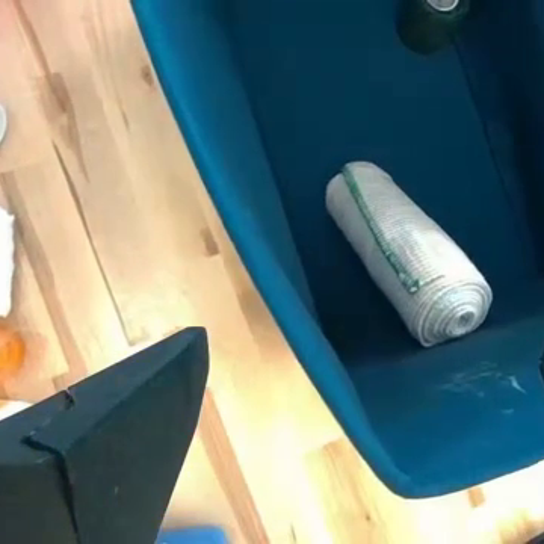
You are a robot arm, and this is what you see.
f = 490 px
Can you tell how far the white roll @ x=426, y=277 is from the camera?
[a] 4 centimeters
[b] 8 centimeters
[c] 15 centimeters
[d] 29 centimeters
d
gripper aperture needed for the white roll @ x=426, y=277?
[a] 3 centimeters
[b] 1 centimeter
[c] 6 centimeters
[d] 2 centimeters
c
